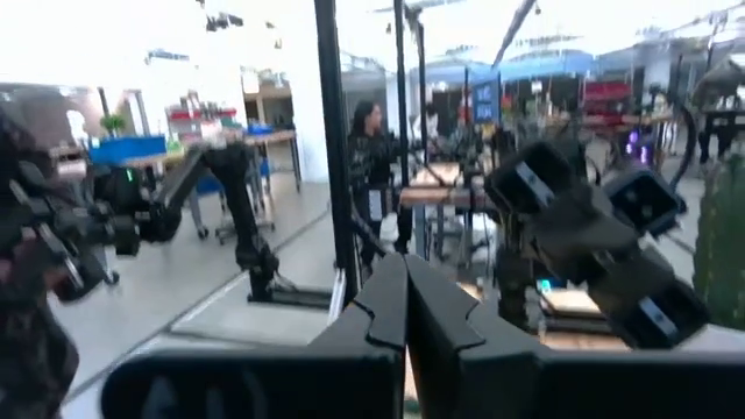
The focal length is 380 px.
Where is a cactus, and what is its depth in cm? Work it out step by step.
Position in the image: (725, 233)
Endpoints: (718, 161), (718, 322)
Apparent size = 322 - 161 = 161 px
Physical size ~ 23.1 cm
Depth = focal length * physical size / apparent size = 380 * 23.1 / 161 = 54.5 cm
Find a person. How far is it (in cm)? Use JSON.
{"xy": [371, 157], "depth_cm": 233.9}
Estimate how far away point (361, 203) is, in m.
2.299
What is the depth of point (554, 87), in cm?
487.8
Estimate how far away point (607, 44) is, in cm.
473.3
